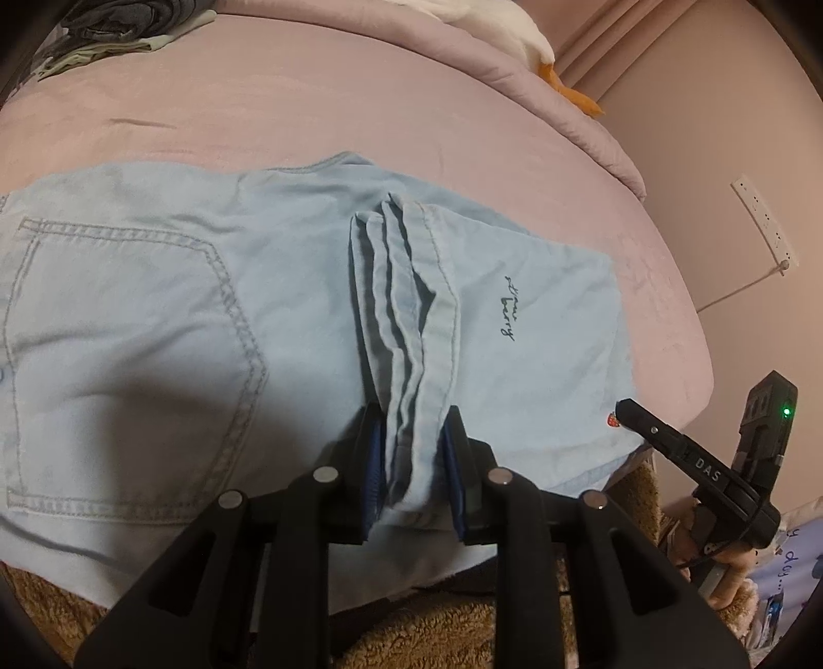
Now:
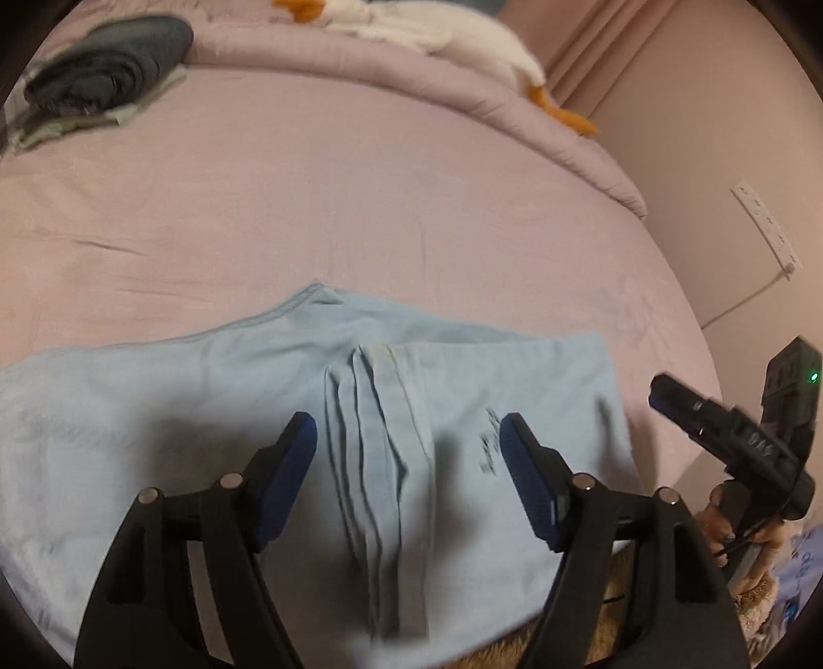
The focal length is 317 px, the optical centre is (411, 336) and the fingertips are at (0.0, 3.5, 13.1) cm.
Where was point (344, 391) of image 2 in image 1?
[372, 226]
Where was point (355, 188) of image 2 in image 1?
[378, 109]
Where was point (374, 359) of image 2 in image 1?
[403, 202]
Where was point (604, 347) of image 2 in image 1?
[610, 266]
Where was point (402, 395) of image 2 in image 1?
[428, 237]
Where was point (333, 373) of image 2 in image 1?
[360, 217]
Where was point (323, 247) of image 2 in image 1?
[350, 139]
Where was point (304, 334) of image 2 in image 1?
[336, 181]
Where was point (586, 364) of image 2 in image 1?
[594, 273]
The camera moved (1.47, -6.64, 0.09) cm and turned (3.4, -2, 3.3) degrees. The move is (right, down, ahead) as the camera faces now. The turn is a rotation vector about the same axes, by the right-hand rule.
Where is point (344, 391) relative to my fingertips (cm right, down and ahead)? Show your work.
Same point in image 1: (372, 226)
Lens distortion: small
Without the rotation = (372, 226) rotated by (-3.4, 2, -3.3) degrees = (378, 249)
Parallax in y = 249 − 391 = -142 px
Pixels from centre = 249 − 336 = -87 px
Depth = (focal length × move down − pixels from centre × move ahead) ÷ parallax = (317 × (-6.64) − (-87) × 0.09) ÷ (-142) = (-2104.88 − (-7.83)) ÷ (-142) = -2097.05 ÷ (-142) = 14.8 cm
Right of the camera = (x − centre x) × depth ÷ focal length = (344 − 411) × 14.8 ÷ 317 = -3.1 cm
Down from the camera = (y − centre y) × depth ÷ focal length = (391 − 336) × 14.8 ÷ 317 = 2.6 cm
From the fingertips = (right, down, depth) − fingertips = (-3.1, 2.6, 14.8) − (0.0, 3.5, 13.1) = (-3.1, -0.9, 1.7) cm
Would the fingertips close on that exact spot? no
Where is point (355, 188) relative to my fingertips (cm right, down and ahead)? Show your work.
Same point in image 1: (378, 109)
Lens distortion: too large to triangulate
Depth by eye ≈ 23.7 cm
Right of the camera ≈ -4.6 cm
Down from the camera ≈ -12.1 cm
From the fingertips = (right, down, depth) − fingertips = (-4.6, -12.1, 23.7) − (0.0, 3.5, 13.1) = (-4.6, -15.6, 10.6) cm
Would the fingertips close on that exact spot? no
